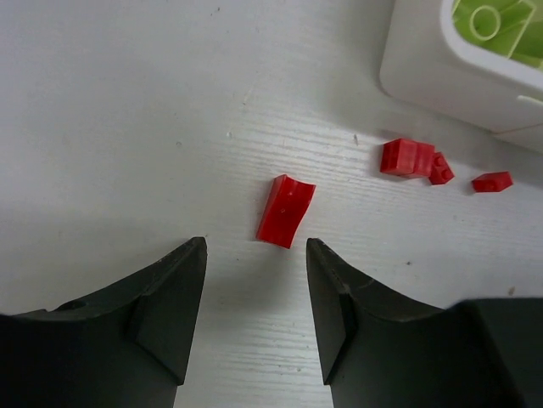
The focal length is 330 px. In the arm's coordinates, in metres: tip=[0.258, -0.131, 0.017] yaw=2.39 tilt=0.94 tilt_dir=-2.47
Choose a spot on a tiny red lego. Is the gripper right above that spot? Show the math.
Tiny red lego: pixel (490, 182)
Where the gripper would land: (256, 242)
Offset right in the picture ≈ 0.126 m
Offset up in the picture ≈ 0.031 m
Picture right, in the arm's axes = (cos(yaw), sin(yaw)) = (cos(2.39), sin(2.39)) = (-0.731, 0.683)
Picture up, in the arm's axes = (-sin(yaw), cos(yaw)) = (-0.683, -0.731)
Move = offset right · picture right + offset up · picture up = 0.126 · (-0.731, 0.683) + 0.031 · (-0.683, -0.731) = (-0.113, 0.063) m
Goal = tip + move = (0.258, -0.131) + (-0.113, 0.063) = (0.145, -0.068) m
Length of the move = √((-0.113)² + 0.063²) = 0.129 m
Lined up (within 0.02 m)? 0.129 ≥ 0.02, so no
